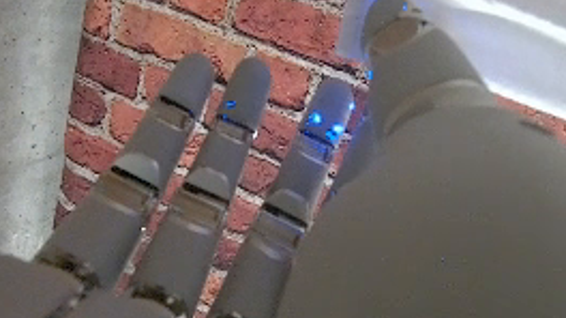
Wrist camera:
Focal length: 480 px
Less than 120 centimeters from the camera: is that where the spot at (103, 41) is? yep
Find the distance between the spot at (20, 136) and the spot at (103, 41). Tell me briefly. As the crow flies, the spot at (20, 136) to the spot at (103, 41) is 22.5 centimeters.
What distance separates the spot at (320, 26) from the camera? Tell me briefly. The distance between the lens and the spot at (320, 26) is 63.8 centimeters.
